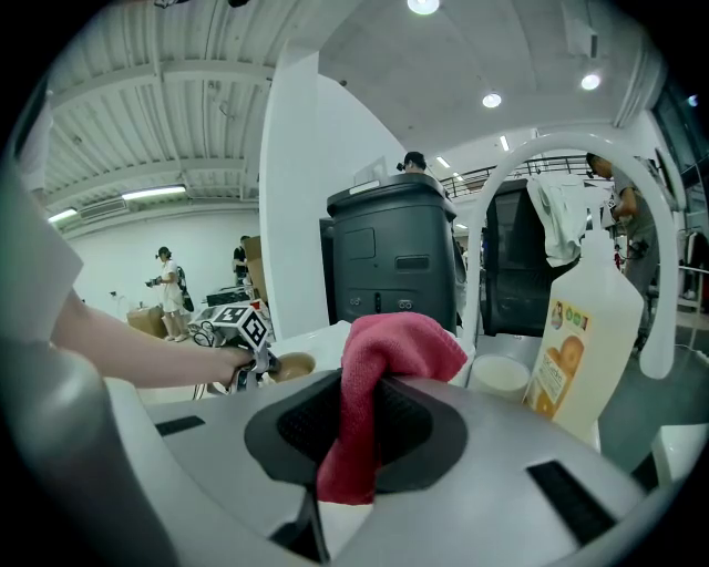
(1) So which is further, the surface at (471, 168) or the surface at (233, 327)?
(A) the surface at (471, 168)
(B) the surface at (233, 327)
Solution: A
(2) So which is further, the surface at (254, 250) or the surface at (421, 292)?
(A) the surface at (421, 292)
(B) the surface at (254, 250)
Solution: B
(3) So which is further, the surface at (329, 136) or the surface at (317, 168)?
(A) the surface at (317, 168)
(B) the surface at (329, 136)
Solution: B
(4) How far is the surface at (254, 250) away from the surface at (421, 292)?
(A) 3.0 ft
(B) 5.4 ft
Solution: B
(5) Can you estimate how far the surface at (329, 136) is from the surface at (471, 168)?
(A) 29.9 ft
(B) 15.6 ft
Solution: B
(6) What is the depth value of the surface at (455, 174)?
(A) 5.2 ft
(B) 14.3 ft
(C) 23.7 ft
(D) 8.6 ft
Solution: B
